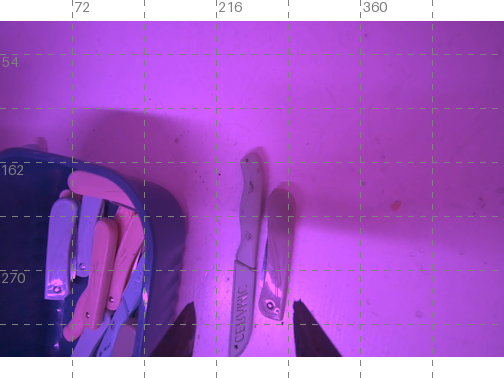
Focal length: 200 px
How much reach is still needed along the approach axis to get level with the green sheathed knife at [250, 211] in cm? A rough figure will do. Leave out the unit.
8
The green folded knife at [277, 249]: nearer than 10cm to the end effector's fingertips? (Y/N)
Y
